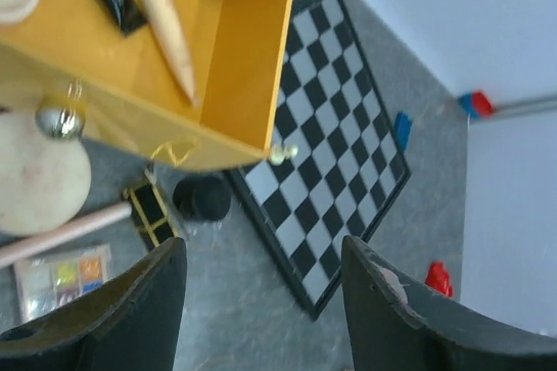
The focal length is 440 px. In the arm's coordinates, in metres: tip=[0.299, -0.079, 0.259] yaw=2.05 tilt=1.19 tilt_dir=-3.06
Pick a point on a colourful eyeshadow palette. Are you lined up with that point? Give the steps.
Colourful eyeshadow palette: pixel (60, 276)
Spot straight below the gripper: (34, 250)
Error right in the image ≈ 0.022 m
Error up in the image ≈ -0.019 m
Image right, in the arm's axes = (cos(yaw), sin(yaw)) = (cos(2.05), sin(2.05)) = (-0.461, 0.887)
Image up, in the arm's axes = (-sin(yaw), cos(yaw)) = (-0.887, -0.461)
Move = error right × image right + error up × image up = 0.022 × (-0.461, 0.887) + (-0.019) × (-0.887, -0.461) = (0.007, 0.028) m
Goal = tip + move = (0.299, -0.079) + (0.007, 0.028) = (0.306, -0.051) m
Length of the move = √(0.007² + 0.028²) = 0.029 m
Lined up (within 0.02 m)? 0.029 ≥ 0.02, so no
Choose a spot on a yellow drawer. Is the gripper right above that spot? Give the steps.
Yellow drawer: pixel (9, 64)
Spot straight below the gripper: (34, 250)
Error right in the image ≈ -0.059 m
Error up in the image ≈ 0.076 m
Image right, in the arm's axes = (cos(yaw), sin(yaw)) = (cos(2.05), sin(2.05)) = (-0.461, 0.887)
Image up, in the arm's axes = (-sin(yaw), cos(yaw)) = (-0.887, -0.461)
Move = error right × image right + error up × image up = -0.059 × (-0.461, 0.887) + 0.076 × (-0.887, -0.461) = (-0.040, -0.087) m
Goal = tip + move = (0.299, -0.079) + (-0.040, -0.087) = (0.259, -0.166) m
Length of the move = √((-0.040)² + (-0.087)²) = 0.096 m
Lined up (within 0.02 m)? 0.096 ≥ 0.02, so no
